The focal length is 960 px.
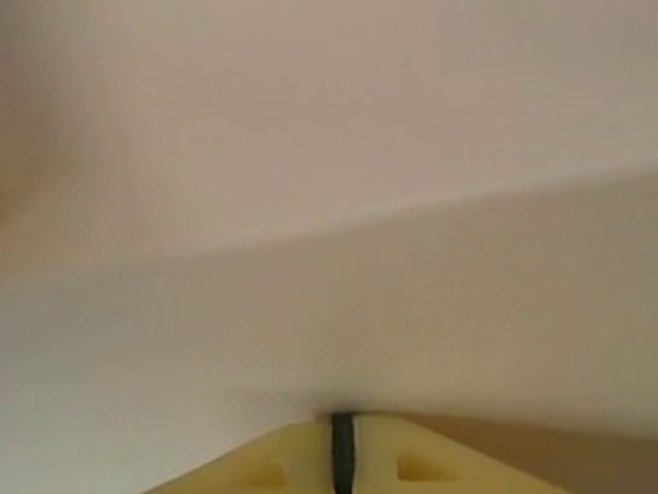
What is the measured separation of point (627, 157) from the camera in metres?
0.064

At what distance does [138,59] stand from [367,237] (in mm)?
32

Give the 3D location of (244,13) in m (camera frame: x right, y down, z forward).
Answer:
(-0.008, -0.022, 0.086)

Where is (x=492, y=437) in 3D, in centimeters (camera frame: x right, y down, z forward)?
(1.5, 1.7, 9.1)

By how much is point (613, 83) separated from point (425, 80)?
0.049 feet

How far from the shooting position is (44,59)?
0.319 feet

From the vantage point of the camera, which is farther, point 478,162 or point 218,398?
point 218,398

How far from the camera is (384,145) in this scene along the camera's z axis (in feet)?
0.242

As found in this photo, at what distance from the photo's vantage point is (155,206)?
0.269 feet

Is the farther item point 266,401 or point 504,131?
point 266,401

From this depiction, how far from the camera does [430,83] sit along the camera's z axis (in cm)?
7.4

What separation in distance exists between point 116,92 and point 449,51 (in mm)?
34

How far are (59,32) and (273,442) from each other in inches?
1.87

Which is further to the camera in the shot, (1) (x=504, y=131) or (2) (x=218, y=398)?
(2) (x=218, y=398)

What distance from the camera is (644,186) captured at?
2.52 inches

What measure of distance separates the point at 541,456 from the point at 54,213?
5.0cm

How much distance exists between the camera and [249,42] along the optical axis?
8.4 cm

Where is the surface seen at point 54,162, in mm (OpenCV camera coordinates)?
(-26, -8, 90)

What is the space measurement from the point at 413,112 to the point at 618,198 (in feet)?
0.057

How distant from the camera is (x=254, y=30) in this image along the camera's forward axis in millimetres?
85

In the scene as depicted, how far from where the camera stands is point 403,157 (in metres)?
0.073
